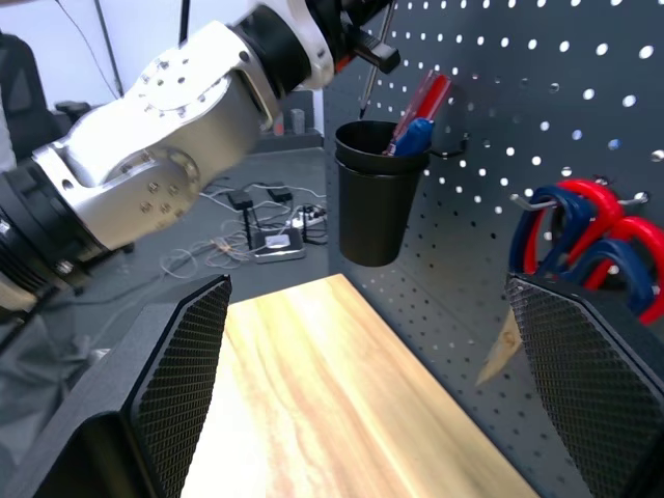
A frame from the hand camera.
Input: Tell me if pixel (449, 71) is nearer to the camera than 26 in.
Output: Yes
Input: What depth would a depth sensor at the camera report for pixel (192, 176)?
Output: 8.5 in
Input: I need to know which of pixel (349, 410) and pixel (190, 321) is farther from the camera.
Output: Pixel (349, 410)
Input: Pixel (403, 372) is how far from the camera?
Output: 19.1 in
Input: In this picture, how far from the camera is pixel (589, 79)?
Output: 9.2 in
Input: How far is pixel (278, 54) from where the picture was taken?
Output: 8.6 in
Input: Give an estimate of the distance between pixel (190, 321) and pixel (589, 79).
Output: 10.2 in
